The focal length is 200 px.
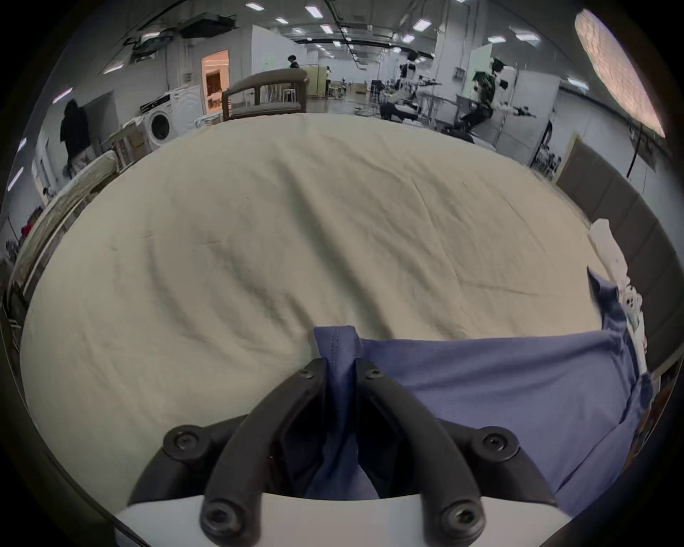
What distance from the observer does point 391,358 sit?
0.335 ft

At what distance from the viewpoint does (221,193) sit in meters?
0.21

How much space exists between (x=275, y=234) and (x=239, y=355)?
4.13 inches

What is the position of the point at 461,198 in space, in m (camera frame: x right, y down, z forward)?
(0.172, -0.110, 0.248)

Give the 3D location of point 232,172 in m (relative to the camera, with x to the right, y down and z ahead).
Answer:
(-0.164, -0.151, 0.247)

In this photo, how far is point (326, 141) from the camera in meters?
0.34

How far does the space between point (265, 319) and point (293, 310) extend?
0.02m

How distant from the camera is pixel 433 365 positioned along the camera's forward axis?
100 mm

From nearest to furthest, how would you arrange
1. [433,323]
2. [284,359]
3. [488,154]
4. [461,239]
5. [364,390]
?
[364,390], [284,359], [433,323], [461,239], [488,154]

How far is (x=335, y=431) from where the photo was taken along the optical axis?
0.07 metres

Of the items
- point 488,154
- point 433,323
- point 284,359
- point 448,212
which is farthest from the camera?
point 488,154

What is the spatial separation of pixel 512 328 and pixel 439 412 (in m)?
0.10

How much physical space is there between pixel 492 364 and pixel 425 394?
5.1cm

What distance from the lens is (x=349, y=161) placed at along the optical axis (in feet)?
0.92

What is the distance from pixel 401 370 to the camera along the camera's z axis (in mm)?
99

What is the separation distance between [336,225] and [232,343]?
0.423 ft

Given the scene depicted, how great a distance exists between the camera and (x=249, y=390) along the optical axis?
0.305 feet

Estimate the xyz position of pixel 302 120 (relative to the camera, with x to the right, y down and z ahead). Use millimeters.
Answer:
(-125, -474, 500)

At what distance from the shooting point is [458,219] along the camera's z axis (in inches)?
8.27

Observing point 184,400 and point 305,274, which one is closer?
point 184,400

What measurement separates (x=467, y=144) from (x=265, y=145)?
72.4 centimetres

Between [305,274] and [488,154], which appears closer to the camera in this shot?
[305,274]

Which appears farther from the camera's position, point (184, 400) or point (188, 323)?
point (188, 323)
